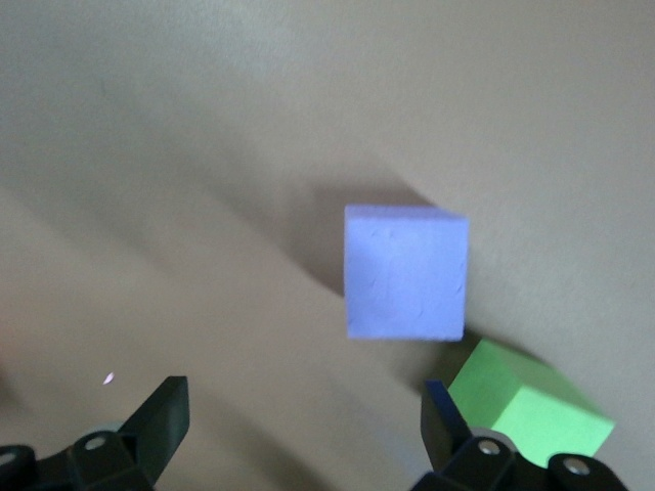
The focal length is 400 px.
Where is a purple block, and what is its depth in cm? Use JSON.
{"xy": [405, 251], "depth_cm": 18.9}
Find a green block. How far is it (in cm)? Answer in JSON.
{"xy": [504, 391], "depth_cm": 21.6}
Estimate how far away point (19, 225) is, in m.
0.25
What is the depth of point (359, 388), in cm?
27.2
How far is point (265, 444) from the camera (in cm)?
28.4
